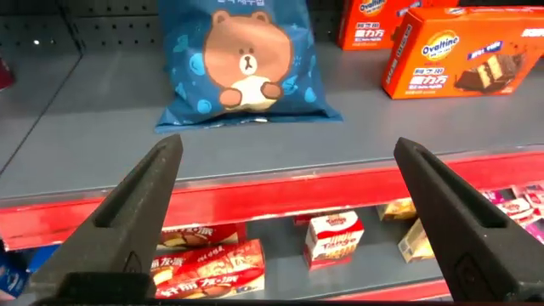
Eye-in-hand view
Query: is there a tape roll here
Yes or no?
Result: no
Query: What is the distance between point (272, 128) and the bear bag @ (246, 59), measured point to point, in cm? Roughly is fine. Answer in a sentence. Answer "skip" if you can't see it.
Result: Measured in 3D, the distance from point (272, 128) to the bear bag @ (246, 59) is 8 cm.
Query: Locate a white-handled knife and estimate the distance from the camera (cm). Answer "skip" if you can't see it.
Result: skip
Query: At which pixel can you see any orange boxes, and how far away, in cm? Answer "skip" if you can't see it.
Result: (463, 51), 33 cm
